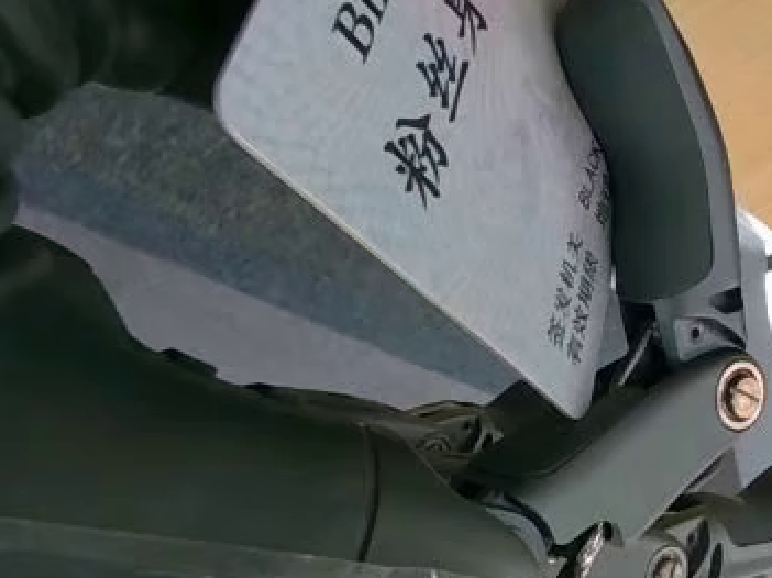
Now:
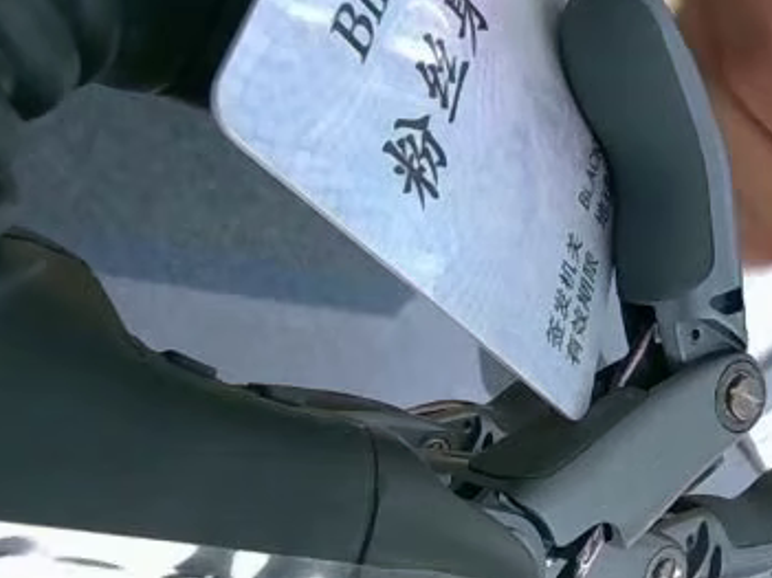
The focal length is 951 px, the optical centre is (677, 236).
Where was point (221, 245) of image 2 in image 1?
[414, 316]
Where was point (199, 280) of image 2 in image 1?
[385, 343]
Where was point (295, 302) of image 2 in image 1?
[464, 382]
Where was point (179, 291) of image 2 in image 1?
[365, 348]
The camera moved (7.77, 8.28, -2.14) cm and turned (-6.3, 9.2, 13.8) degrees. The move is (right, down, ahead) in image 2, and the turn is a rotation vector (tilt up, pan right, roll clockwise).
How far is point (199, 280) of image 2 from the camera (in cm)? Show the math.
In image 1: (385, 343)
Lens distortion: small
Corrected for the turn = (385, 343) rotated by (6.3, -9.2, -13.8) degrees = (237, 331)
Shift in y = 331 - 280 = 51 px
Pixels from centre = 331 - 236 = 95 px
Depth = (focal length * move down - pixels from centre * move ahead) / shift = (951 * 8.28 - 95 * (-2.14)) / 51 = (7874.28 - (-203.3)) / 51 = 8077.58 / 51 = 158.4 cm
